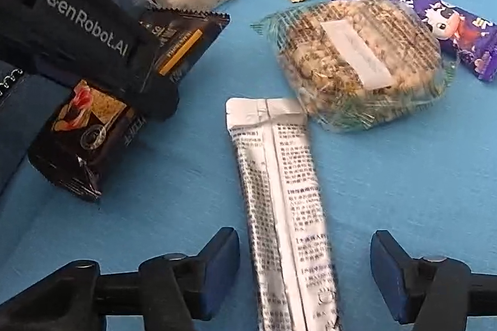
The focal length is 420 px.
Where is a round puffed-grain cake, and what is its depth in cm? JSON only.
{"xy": [360, 55], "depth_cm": 20.1}
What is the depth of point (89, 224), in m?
0.18
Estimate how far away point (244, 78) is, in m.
0.23
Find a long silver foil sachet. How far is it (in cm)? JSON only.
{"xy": [286, 214], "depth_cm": 17.2}
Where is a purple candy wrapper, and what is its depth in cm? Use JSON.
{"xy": [438, 21], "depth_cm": 23.4}
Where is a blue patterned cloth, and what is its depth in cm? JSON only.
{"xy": [477, 185], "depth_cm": 18.6}
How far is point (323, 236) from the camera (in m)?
0.17
